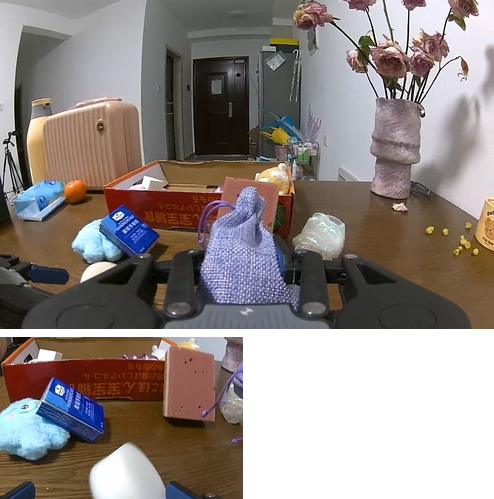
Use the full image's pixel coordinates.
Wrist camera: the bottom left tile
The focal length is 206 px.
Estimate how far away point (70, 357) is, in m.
0.483
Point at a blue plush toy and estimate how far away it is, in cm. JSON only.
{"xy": [25, 432], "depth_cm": 19.8}
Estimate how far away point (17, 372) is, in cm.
26.9
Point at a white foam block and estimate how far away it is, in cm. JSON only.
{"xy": [127, 487], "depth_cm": 12.1}
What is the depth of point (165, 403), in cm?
26.8
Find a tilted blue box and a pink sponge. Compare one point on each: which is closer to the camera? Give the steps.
Tilted blue box: at (72, 410), depth: about 21.0 cm
Pink sponge: at (189, 384), depth: about 25.4 cm
Depths: 21.0 < 25.4
Answer: tilted blue box
